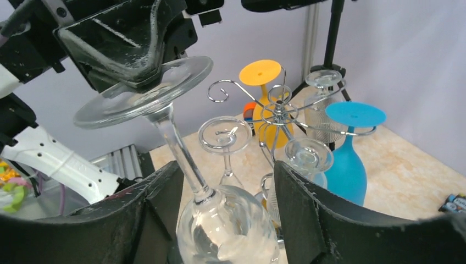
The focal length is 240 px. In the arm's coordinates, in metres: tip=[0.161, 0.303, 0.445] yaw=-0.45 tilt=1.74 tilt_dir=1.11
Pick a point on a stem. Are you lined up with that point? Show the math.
Stem: pixel (160, 118)
Spot straight below the gripper: (226, 166)
Error right in the picture ≈ -0.025 m
Error up in the picture ≈ -0.012 m (as if seen from straight overhead; perspective puts the point's pixel above the landing spot)
Picture right, in the arm's axes = (cos(yaw), sin(yaw)) = (cos(-0.45), sin(-0.45)) = (0.900, -0.435)
Picture up, in the arm's axes = (-sin(yaw), cos(yaw)) = (0.435, 0.900)
Move = error right * picture right + error up * picture up = -0.025 * (0.900, -0.435) + (-0.012) * (0.435, 0.900) = (-0.028, 0.000) m
Goal = tip + move = (0.161, 0.303) + (-0.028, 0.000) = (0.133, 0.303) m
Length of the move = sqrt((-0.028)^2 + 0.000^2) = 0.028 m
Lined up (within 0.02 m)? 0.028 >= 0.02, so no
